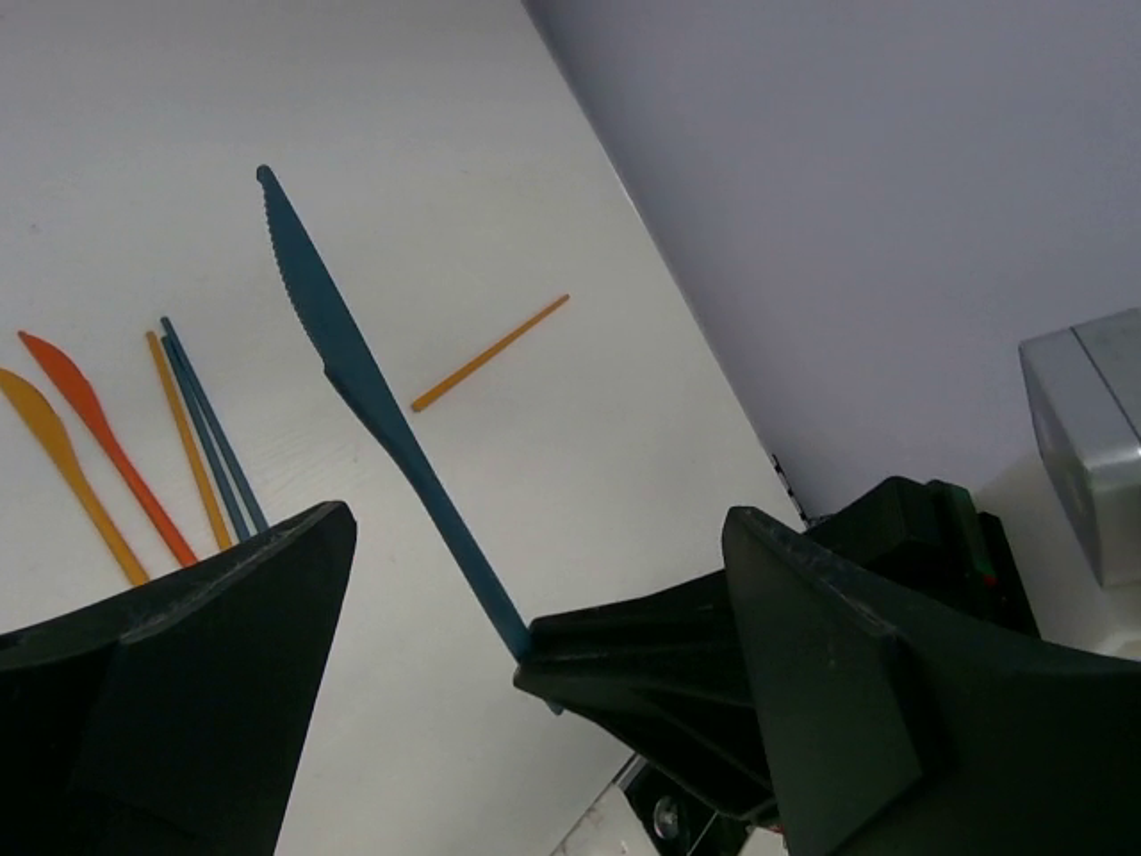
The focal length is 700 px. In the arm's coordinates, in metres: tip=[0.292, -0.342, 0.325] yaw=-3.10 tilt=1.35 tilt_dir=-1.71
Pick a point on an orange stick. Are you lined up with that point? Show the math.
Orange stick: pixel (482, 361)
Going straight down, the gripper lands at: (207, 642)
Gap right in the image ≈ 0.149 m
Gap up in the image ≈ 0.216 m
Image right, in the arm's axes = (cos(yaw), sin(yaw)) = (cos(-3.10), sin(-3.10)) = (-0.999, -0.042)
Image up, in the arm's axes = (-sin(yaw), cos(yaw)) = (0.042, -0.999)
Move = gap right · image right + gap up · image up = 0.149 · (-0.999, -0.042) + 0.216 · (0.042, -0.999) = (-0.140, -0.222) m
New position = tip + move = (0.292, -0.342) + (-0.140, -0.222) = (0.152, -0.564) m
Distance to move = √((-0.140)² + (-0.222)²) = 0.262 m
Lined up (within 0.02 m)? 0.262 ≥ 0.02, so no
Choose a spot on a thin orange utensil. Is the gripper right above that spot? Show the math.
Thin orange utensil: pixel (54, 361)
Going straight down, the gripper lands at: (207, 642)
Gap right in the image ≈ -0.102 m
Gap up in the image ≈ 0.132 m
Image right, in the arm's axes = (cos(yaw), sin(yaw)) = (cos(-3.10), sin(-3.10)) = (-0.999, -0.042)
Image up, in the arm's axes = (-sin(yaw), cos(yaw)) = (0.042, -0.999)
Move = gap right · image right + gap up · image up = -0.102 · (-0.999, -0.042) + 0.132 · (0.042, -0.999) = (0.107, -0.128) m
New position = tip + move = (0.292, -0.342) + (0.107, -0.128) = (0.399, -0.470) m
Distance to move = √(0.107² + (-0.128)²) = 0.167 m
Lined up (within 0.02 m)? 0.167 ≥ 0.02, so no
